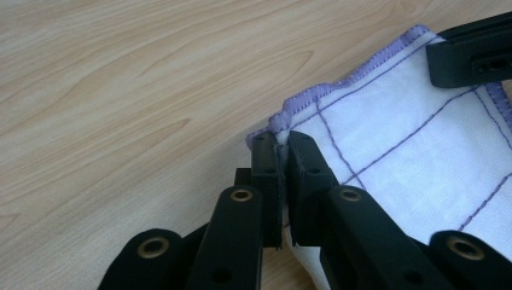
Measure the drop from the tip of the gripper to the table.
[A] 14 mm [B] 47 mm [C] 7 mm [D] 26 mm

D

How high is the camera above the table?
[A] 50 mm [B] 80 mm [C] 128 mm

C

